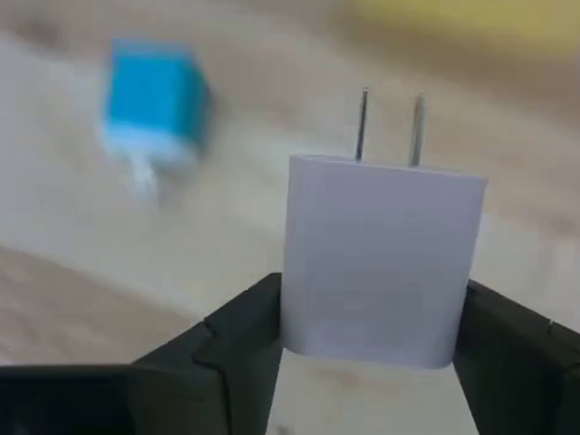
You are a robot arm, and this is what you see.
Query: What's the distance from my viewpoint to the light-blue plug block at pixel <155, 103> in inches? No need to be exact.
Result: About 6 in.
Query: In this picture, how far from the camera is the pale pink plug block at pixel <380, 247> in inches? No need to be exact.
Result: The pale pink plug block at pixel <380, 247> sits about 3 in away.
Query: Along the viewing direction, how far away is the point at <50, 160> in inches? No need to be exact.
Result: That's 8 in.
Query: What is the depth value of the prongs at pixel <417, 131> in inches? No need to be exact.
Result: That's 7 in.
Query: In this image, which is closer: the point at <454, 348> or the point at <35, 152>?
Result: It looks like the point at <454, 348> is nearer.
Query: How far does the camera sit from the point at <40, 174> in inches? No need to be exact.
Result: 8 in or so.
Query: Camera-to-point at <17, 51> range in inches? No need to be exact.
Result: Close to 8 in.
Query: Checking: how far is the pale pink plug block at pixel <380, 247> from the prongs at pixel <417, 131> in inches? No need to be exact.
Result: Just about 4 in.
